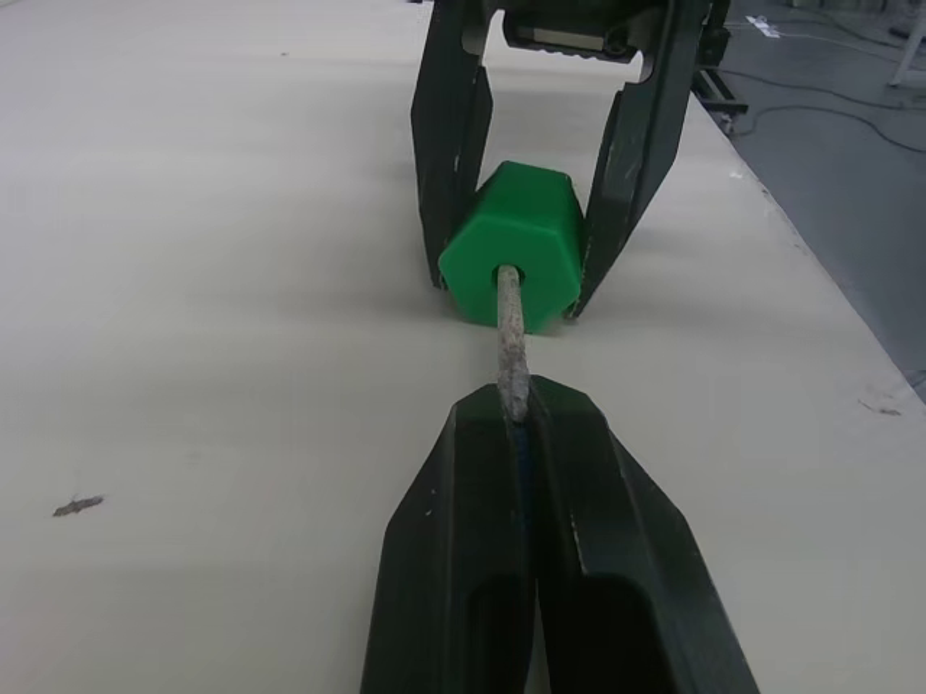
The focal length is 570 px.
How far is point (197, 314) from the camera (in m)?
0.134
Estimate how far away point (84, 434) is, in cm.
10.8
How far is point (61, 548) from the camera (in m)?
0.091
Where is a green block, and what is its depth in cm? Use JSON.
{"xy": [523, 224], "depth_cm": 11.8}
